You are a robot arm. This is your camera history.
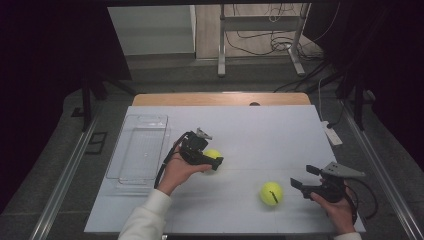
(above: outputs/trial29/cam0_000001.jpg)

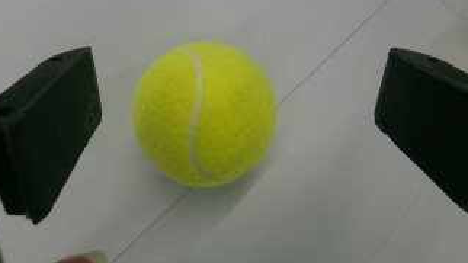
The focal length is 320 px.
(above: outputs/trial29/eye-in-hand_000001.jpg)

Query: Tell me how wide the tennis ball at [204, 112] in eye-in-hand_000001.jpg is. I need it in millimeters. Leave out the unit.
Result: 61
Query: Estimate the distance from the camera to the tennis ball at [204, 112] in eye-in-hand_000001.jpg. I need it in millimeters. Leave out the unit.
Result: 120
